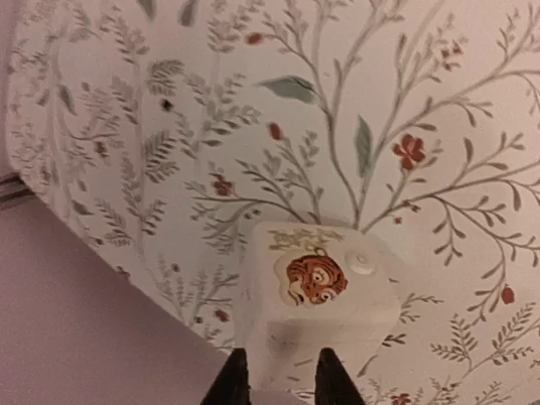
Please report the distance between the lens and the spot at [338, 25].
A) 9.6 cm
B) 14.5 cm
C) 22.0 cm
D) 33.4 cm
B) 14.5 cm
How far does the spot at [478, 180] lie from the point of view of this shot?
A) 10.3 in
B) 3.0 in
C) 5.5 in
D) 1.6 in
C) 5.5 in
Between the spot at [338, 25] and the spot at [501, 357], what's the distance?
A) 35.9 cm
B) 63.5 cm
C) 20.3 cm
C) 20.3 cm
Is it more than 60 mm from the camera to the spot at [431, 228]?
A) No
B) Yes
B) Yes
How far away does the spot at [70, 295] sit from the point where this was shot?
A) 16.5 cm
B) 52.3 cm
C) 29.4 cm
C) 29.4 cm
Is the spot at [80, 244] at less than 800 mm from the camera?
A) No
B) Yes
B) Yes
